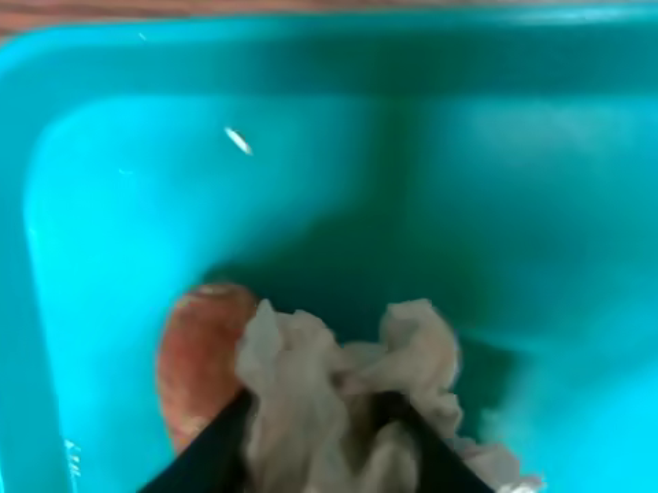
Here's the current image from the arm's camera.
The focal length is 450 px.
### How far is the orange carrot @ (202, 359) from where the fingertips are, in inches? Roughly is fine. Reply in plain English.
The orange carrot @ (202, 359) sits 1 inch from the gripper's fingertips.

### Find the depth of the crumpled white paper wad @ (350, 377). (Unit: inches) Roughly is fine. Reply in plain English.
The depth of the crumpled white paper wad @ (350, 377) is 3 inches.

